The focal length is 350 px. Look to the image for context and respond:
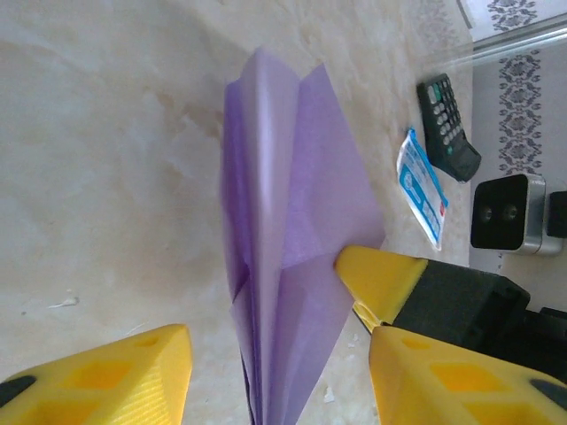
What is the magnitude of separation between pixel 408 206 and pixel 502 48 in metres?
0.561

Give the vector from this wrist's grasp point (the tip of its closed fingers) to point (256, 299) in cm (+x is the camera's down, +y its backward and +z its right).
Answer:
(0.0, -4.8, -0.9)

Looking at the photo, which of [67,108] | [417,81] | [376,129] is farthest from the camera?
[417,81]

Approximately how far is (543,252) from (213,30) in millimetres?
211

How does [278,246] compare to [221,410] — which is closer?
[278,246]

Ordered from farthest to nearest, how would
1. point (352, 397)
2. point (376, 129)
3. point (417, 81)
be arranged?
point (417, 81), point (376, 129), point (352, 397)

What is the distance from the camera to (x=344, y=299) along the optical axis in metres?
0.173

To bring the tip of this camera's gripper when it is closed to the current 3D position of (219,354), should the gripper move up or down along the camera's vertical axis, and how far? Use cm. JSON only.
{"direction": "down", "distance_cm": 4.4}

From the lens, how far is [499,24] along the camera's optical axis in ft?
2.286

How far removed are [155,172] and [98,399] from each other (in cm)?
12.5

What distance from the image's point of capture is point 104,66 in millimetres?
151

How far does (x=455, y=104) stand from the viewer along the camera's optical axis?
20.02 inches

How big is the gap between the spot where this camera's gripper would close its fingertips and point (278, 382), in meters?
0.066

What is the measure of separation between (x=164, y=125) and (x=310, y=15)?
0.169 m

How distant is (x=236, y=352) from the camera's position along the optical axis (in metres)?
0.206

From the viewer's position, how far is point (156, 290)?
0.550 ft

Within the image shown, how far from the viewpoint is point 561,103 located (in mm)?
661

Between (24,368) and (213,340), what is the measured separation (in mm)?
89

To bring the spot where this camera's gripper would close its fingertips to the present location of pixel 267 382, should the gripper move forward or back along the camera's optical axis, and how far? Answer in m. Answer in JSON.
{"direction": "forward", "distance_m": 0.050}

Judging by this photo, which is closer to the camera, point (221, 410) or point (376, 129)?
point (221, 410)

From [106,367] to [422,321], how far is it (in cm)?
12.5

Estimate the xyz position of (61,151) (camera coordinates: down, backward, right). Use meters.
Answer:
(-0.025, -0.138, -0.086)

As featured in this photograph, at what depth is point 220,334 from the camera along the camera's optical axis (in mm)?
197

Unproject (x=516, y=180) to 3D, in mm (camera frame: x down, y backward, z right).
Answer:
(-19, -183, 127)

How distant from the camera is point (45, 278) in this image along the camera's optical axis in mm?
133

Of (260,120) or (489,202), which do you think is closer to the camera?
(260,120)

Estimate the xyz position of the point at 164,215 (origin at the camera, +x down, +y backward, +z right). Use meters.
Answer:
(0.000, -0.172, -0.056)
